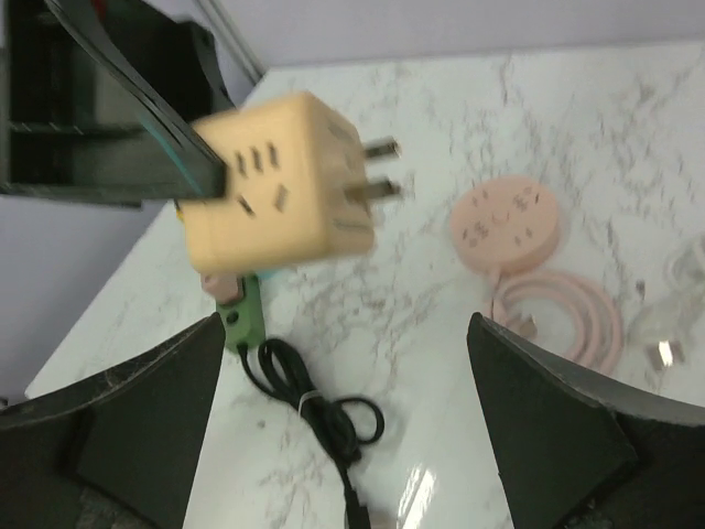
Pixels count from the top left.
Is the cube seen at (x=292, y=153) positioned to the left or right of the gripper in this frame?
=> left
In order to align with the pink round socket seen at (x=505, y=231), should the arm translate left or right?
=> right
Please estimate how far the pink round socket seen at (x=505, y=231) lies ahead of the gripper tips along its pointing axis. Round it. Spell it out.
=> eight inches
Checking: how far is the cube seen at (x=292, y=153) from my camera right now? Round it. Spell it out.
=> five inches
